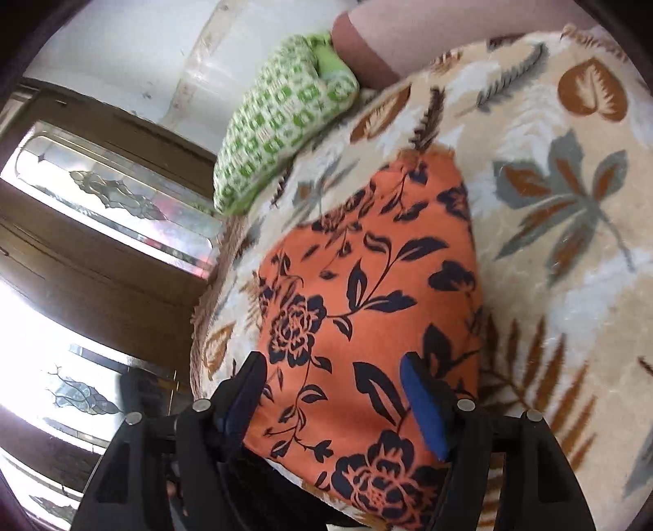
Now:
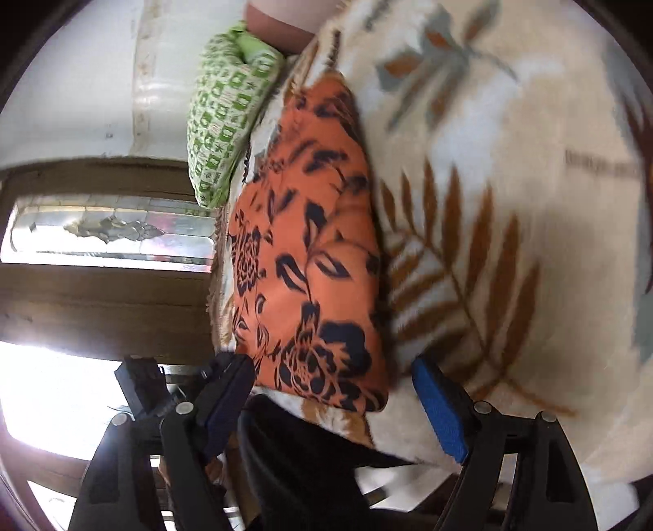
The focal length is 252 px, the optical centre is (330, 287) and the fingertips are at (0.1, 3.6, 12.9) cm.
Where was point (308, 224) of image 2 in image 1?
[427, 356]
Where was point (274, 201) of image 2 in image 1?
[366, 289]
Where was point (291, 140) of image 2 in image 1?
[397, 217]
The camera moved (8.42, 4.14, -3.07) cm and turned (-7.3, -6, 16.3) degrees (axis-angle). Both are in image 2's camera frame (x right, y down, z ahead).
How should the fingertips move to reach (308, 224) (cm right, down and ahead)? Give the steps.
Match in image 1: (427, 356)
Lens distortion: small
With the camera's turn undone = (427, 356) rotated by (7.3, 6, -16.3) degrees = (468, 291)
Disparity in x = 468 - 308 = 160 px
Pixels from centre = 468 - 330 = 138 px
Depth = (focal length × move right - pixels from centre × move ahead) / disparity = (252 × 8.42 - 138 × (-3.07)) / 160 = (2121.84 - (-423.66)) / 160 = 2545.5 / 160 = 15.9 cm
Right of the camera = (x - centre x) × depth / focal length = (308 - 330) × 15.9 / 252 = -1.4 cm
Down from the camera = (y - centre y) × depth / focal length = (224 - 287) × 15.9 / 252 = -4.0 cm
From the fingertips = (right, down, depth) - fingertips = (-1.4, -4.0, 15.9) - (0.1, 3.6, 12.9) = (-1.5, -7.6, 3.0) cm
Between the fingers? no
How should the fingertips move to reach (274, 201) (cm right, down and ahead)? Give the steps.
Match in image 1: (366, 289)
Lens distortion: small
With the camera's turn undone = (366, 289) rotated by (7.3, 6, -16.3) degrees = (388, 243)
Disparity in x = 388 - 274 = 114 px
Pixels from centre = 388 - 330 = 58 px
Depth = (focal length × move right - pixels from centre × move ahead) / disparity = (252 × 8.42 - 58 × (-3.07)) / 114 = (2121.84 - (-178.06)) / 114 = 2299.9 / 114 = 20.2 cm
Right of the camera ≈ -4.8 cm
Down from the camera ≈ -7.4 cm
From the fingertips = (right, down, depth) - fingertips = (-4.8, -7.4, 20.2) - (0.1, 3.6, 12.9) = (-4.9, -11.0, 7.3) cm
Between the fingers? no
